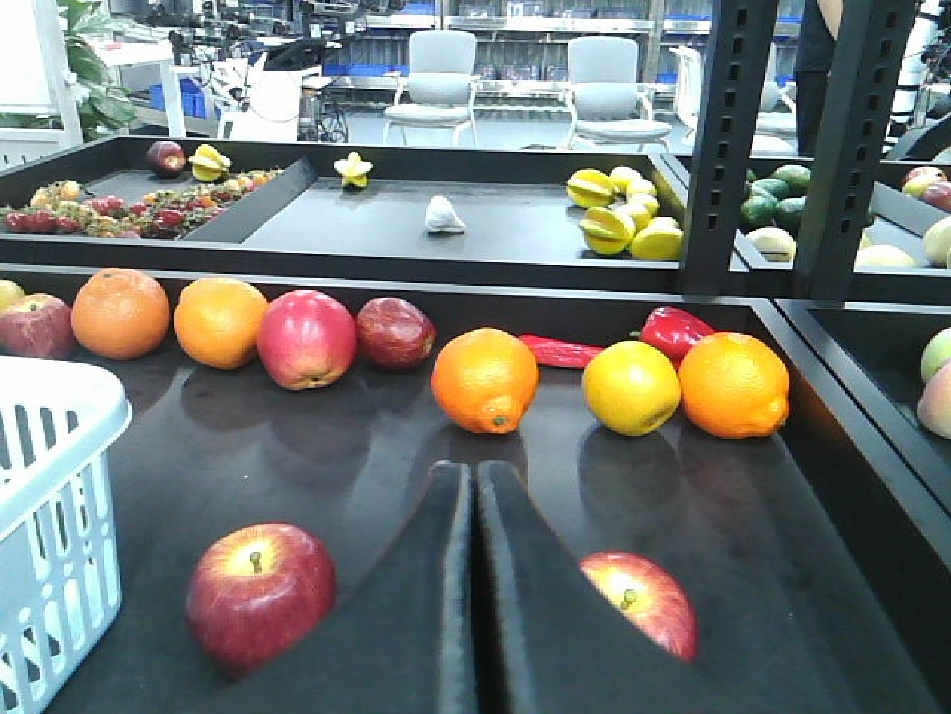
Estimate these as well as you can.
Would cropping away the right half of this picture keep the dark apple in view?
Yes.
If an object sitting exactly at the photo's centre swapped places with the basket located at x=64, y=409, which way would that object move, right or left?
Left.
